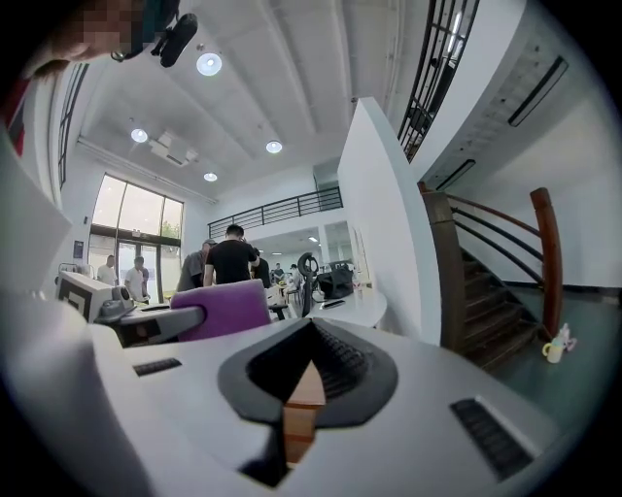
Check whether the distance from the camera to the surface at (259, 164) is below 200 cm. No
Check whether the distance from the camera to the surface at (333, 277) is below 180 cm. Yes
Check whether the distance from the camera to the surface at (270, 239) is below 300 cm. No
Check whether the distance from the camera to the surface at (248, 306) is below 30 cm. Yes
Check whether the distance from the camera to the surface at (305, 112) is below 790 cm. Yes
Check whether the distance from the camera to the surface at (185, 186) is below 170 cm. No
